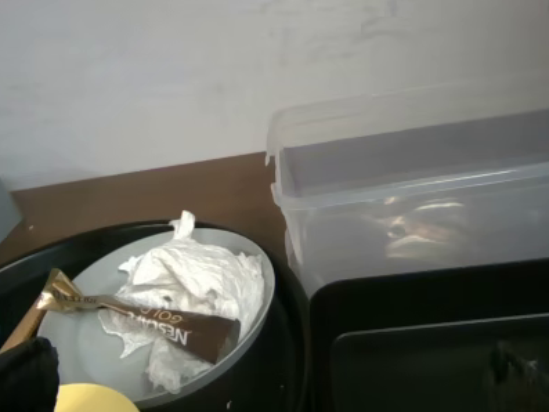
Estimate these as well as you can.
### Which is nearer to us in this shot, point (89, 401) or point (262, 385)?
point (89, 401)

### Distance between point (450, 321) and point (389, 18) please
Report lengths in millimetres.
386mm

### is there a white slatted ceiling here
no

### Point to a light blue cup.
not visible

